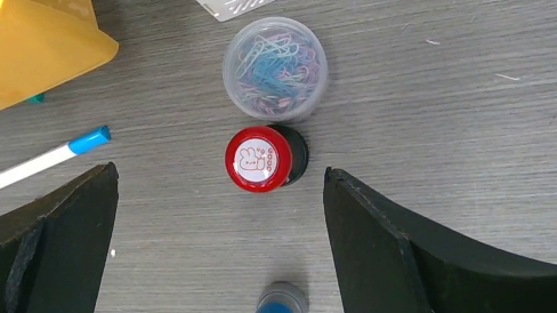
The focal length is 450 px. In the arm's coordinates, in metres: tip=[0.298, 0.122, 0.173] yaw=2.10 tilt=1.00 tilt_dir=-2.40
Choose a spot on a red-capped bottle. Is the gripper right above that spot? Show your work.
Red-capped bottle: pixel (267, 157)
Going straight down, the gripper lands at: (270, 174)
Gap right in the image ≈ -0.002 m
Gap up in the image ≈ 0.009 m
Image right, in the arm's axes = (cos(yaw), sin(yaw)) = (cos(2.10), sin(2.10)) = (-0.505, 0.863)
Image up, in the arm's axes = (-sin(yaw), cos(yaw)) = (-0.863, -0.505)
Move = gap right · image right + gap up · image up = -0.002 · (-0.505, 0.863) + 0.009 · (-0.863, -0.505) = (-0.007, -0.006) m
Target = tip + move = (0.298, 0.122) + (-0.007, -0.006) = (0.291, 0.116) m
Length of the move = √((-0.007)² + (-0.006)²) = 0.009 m
Lined up (within 0.02 m)? 0.009 < 0.02, so yes
